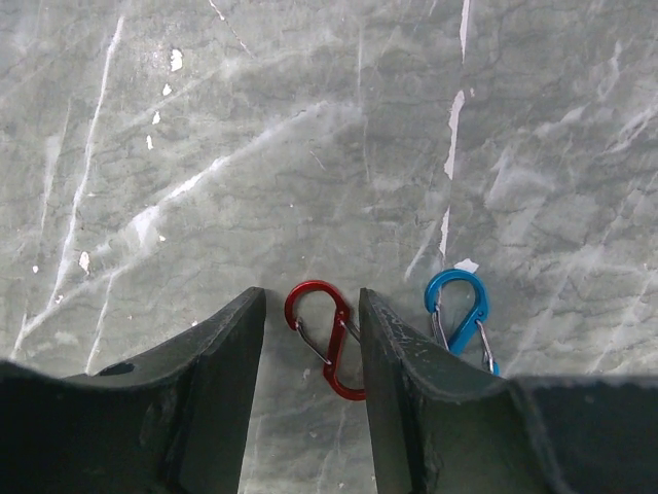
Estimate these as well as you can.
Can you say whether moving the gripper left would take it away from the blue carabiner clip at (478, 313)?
Yes.

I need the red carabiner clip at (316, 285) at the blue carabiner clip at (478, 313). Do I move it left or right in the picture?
Right.

